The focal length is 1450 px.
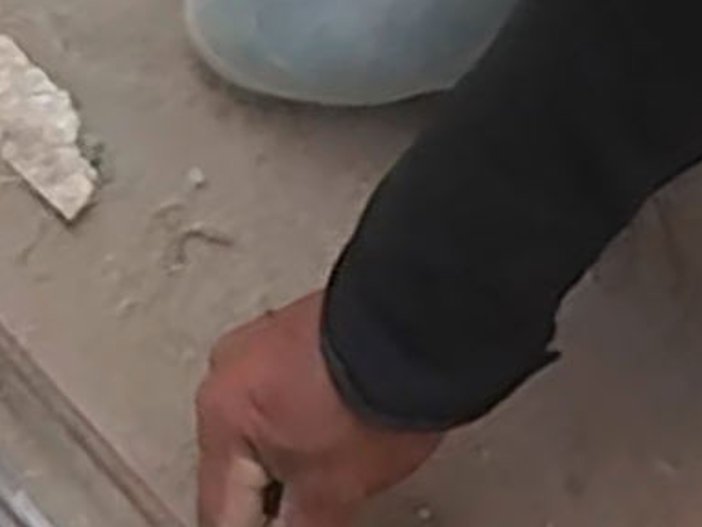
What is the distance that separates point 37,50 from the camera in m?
0.66

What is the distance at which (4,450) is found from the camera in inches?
22.77

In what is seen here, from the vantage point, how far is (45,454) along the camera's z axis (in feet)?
1.91

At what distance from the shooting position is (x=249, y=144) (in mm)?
648

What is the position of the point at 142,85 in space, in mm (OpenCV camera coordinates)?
(-95, -81, 655)

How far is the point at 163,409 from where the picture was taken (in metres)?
0.60

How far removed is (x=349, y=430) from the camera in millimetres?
474

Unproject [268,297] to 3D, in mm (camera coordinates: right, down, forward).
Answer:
(-35, 14, 626)

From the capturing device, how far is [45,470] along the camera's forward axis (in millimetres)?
579

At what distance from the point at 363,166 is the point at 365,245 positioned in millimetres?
205

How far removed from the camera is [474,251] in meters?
0.44

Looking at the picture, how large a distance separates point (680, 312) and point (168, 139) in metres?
0.24

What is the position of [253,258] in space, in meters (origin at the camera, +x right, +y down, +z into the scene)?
(-0.042, -0.002, 0.631)

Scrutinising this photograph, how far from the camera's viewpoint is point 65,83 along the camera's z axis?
65.3 centimetres
